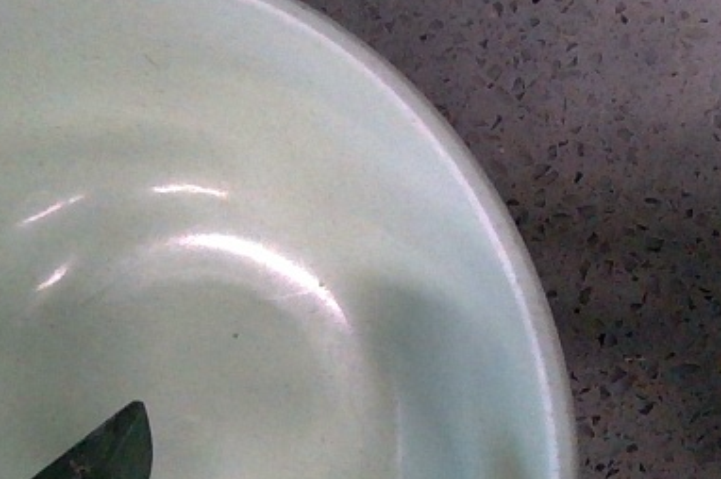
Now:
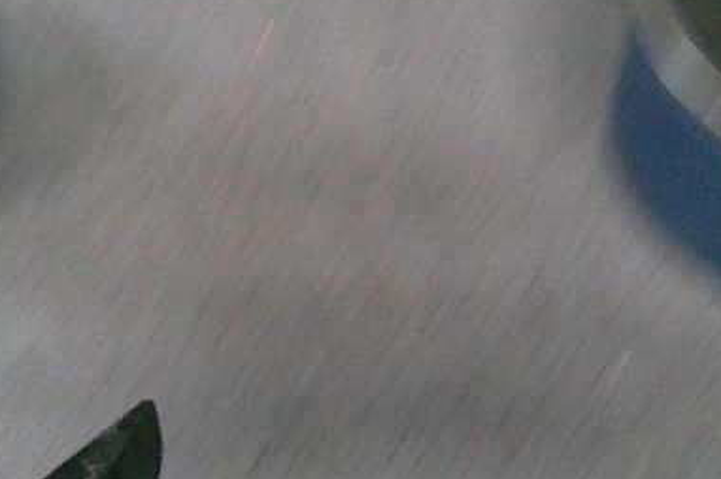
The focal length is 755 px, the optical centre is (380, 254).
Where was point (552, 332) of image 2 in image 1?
out of view
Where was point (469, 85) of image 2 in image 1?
out of view
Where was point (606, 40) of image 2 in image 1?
out of view
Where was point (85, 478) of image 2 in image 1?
on the gripper
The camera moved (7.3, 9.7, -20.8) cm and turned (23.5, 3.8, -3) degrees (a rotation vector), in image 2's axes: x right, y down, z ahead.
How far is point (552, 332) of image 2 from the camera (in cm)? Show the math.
Match in image 1: out of view, so can't triangulate
Depth by eye ≈ 28.3 cm
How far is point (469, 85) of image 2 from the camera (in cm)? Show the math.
Match in image 1: out of view, so can't triangulate
Depth by eye ≈ 35.0 cm
